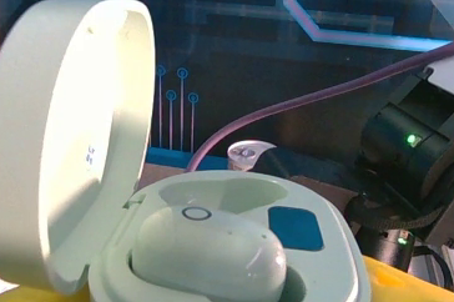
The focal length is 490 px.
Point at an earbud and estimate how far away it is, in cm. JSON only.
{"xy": [221, 256], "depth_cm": 6.2}
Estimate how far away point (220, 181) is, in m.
0.097
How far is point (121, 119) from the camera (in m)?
0.100
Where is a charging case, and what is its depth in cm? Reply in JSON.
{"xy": [25, 175], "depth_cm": 5.1}
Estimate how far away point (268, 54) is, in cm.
71.3
